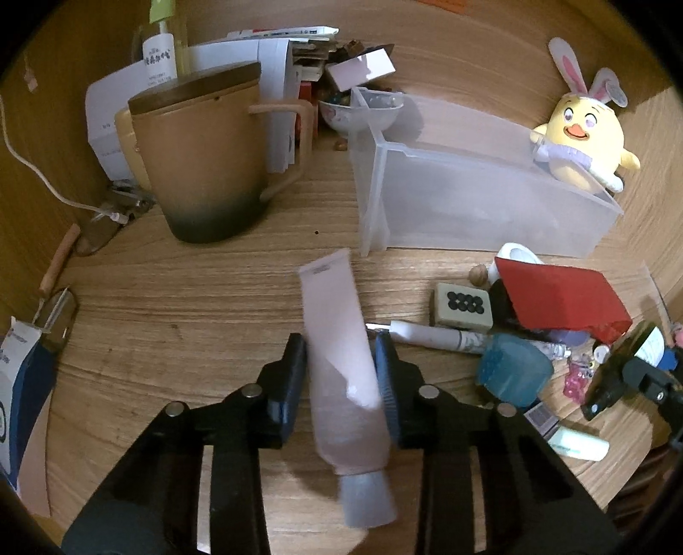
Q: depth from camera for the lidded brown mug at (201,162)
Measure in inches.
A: about 4.8 inches
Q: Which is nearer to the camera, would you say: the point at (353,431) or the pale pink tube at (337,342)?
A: the point at (353,431)
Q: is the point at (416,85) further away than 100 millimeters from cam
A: yes
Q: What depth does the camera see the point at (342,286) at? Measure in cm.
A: about 13.9 centimeters
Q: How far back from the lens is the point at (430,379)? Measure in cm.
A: about 12.1 centimeters
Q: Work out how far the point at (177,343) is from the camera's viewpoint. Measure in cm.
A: about 12.4 centimeters
